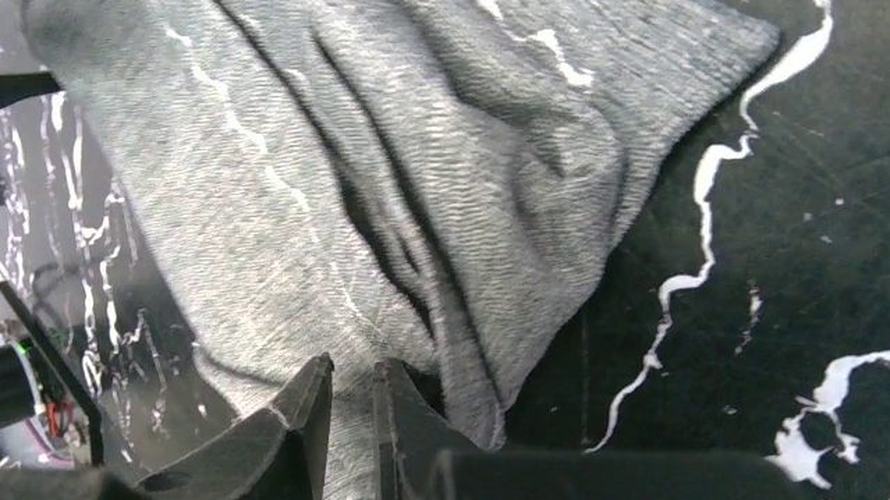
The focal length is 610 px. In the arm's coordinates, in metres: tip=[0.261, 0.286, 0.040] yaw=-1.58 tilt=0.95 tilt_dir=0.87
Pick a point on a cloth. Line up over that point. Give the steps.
Cloth: at (389, 126)
Where the gripper would land: (421, 340)
Gap right in the picture ~ 0.003 m
Gap up in the picture ~ 0.057 m
Picture right, in the arm's axes = (cos(yaw), sin(yaw)) = (cos(-1.58), sin(-1.58)) = (-0.009, -1.000)
Picture up, in the arm's axes = (-sin(yaw), cos(yaw)) = (1.000, -0.009)
Move = gap right * picture right + gap up * picture up = 0.003 * (-0.009, -1.000) + 0.057 * (1.000, -0.009) = (0.057, -0.004) m
New position = tip + move = (0.261, 0.286) + (0.057, -0.004) = (0.318, 0.282) m
Distance to move = sqrt(0.057**2 + (-0.004)**2) = 0.057 m
Already lined up (within 0.02 m)? 0.057 >= 0.02, so no
